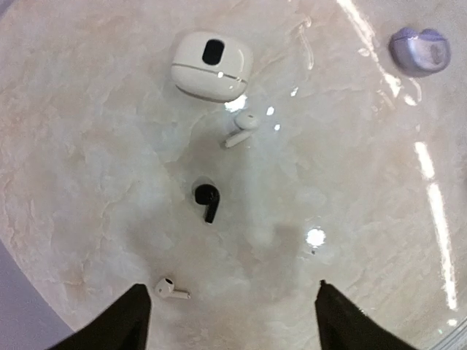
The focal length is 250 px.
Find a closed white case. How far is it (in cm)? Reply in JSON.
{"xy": [212, 65], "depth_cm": 14.8}
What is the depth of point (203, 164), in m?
0.184
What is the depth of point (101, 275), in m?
0.202
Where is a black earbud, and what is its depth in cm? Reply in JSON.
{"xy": [206, 202], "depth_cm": 18.1}
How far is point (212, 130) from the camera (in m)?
0.179
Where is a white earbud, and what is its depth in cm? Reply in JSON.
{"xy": [171, 289], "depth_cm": 19.7}
